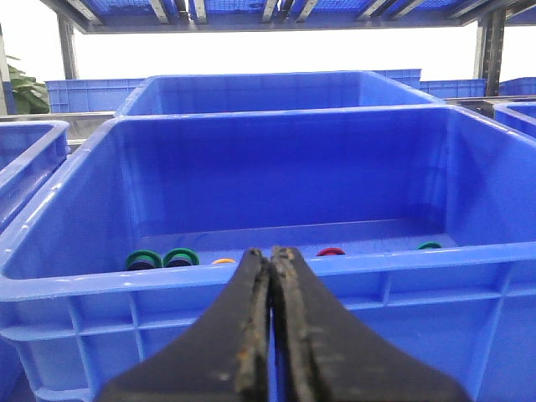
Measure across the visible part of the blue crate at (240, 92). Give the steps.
Physical size ≈ 42.6 cm
Edge pixels: (129, 96), (407, 86)
Apparent size = √((407 - 129)² + (96 - 86)²) = 278 px
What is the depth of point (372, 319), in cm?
23.4
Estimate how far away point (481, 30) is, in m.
2.048
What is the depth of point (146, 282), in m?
0.201
